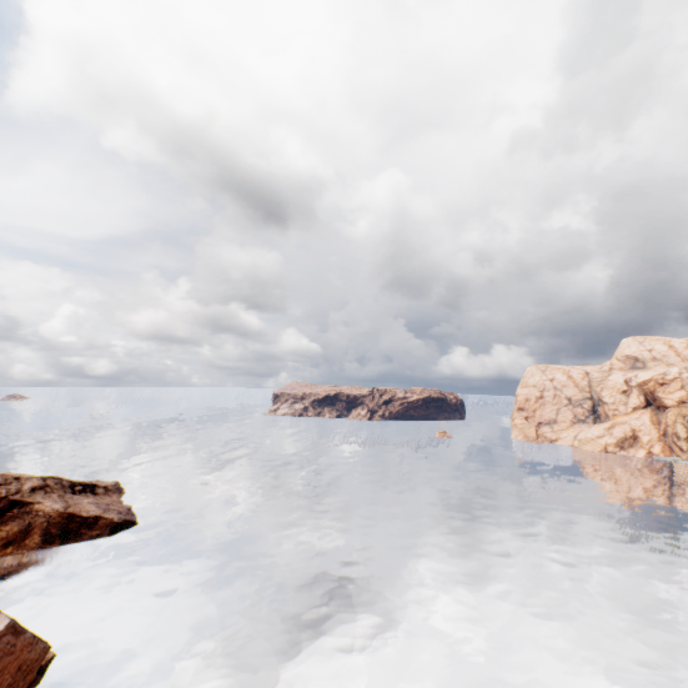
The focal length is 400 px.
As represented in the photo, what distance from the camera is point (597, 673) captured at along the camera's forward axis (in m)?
30.3

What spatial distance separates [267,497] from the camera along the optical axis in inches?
2852

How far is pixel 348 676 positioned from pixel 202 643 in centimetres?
1275

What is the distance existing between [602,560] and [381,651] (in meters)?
34.2

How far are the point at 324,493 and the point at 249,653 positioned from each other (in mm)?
42201

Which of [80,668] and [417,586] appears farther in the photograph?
[417,586]

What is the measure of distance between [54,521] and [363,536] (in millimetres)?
40271

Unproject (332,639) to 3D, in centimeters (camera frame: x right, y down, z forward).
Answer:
(-84, 2585, 3446)

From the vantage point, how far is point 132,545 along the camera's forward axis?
5282 centimetres

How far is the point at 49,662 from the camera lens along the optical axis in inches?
1150

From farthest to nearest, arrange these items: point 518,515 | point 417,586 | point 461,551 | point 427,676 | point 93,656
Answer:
point 518,515 > point 461,551 > point 417,586 > point 93,656 > point 427,676

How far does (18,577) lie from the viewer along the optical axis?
44727 millimetres

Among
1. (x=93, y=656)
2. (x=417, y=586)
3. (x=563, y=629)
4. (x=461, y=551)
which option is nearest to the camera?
(x=93, y=656)

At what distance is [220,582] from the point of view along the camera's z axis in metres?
43.8

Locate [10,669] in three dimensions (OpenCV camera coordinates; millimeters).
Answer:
(-19386, 19253, 24303)

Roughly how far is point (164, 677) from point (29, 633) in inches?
404

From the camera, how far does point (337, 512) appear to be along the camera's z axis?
6527 centimetres

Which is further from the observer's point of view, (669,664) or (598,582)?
(598,582)

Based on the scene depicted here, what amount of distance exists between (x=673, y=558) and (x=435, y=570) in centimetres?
3228

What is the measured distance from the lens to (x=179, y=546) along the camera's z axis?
52506 mm

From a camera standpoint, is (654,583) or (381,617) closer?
(381,617)

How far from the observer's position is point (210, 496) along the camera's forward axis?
7260 cm

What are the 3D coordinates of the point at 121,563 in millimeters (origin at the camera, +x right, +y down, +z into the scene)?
(-25699, 25998, 47842)
